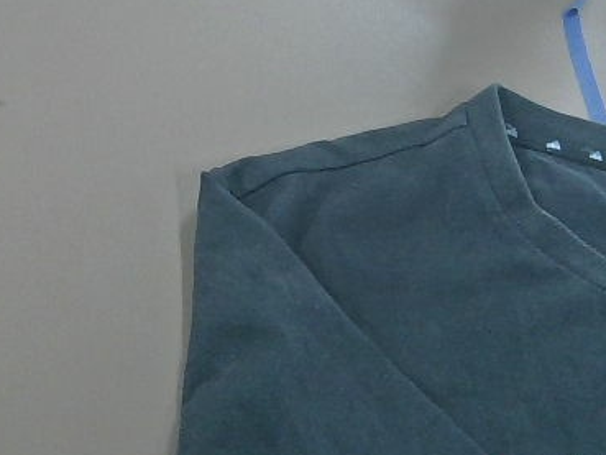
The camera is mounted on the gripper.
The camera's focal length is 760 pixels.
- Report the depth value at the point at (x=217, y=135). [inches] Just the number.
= 13.5
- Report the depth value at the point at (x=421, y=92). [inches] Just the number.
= 14.5
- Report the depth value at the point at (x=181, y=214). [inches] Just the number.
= 12.6
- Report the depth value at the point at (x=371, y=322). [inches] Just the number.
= 11.8
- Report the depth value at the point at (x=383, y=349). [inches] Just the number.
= 11.6
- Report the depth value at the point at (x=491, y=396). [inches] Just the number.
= 11.4
